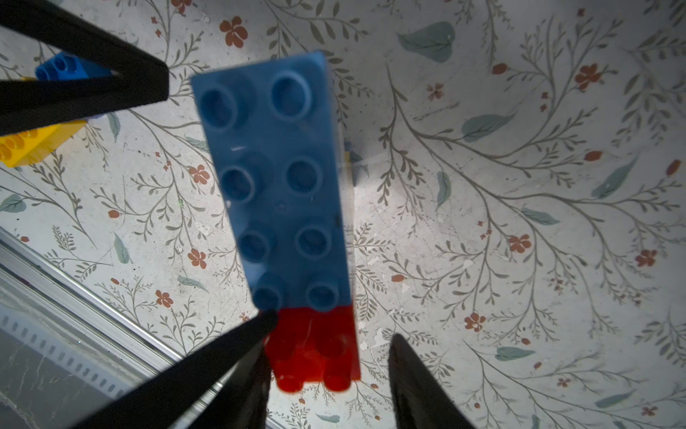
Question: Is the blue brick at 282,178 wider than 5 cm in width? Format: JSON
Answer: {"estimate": false}

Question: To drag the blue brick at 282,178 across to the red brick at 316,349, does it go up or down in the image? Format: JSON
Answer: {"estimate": "down"}

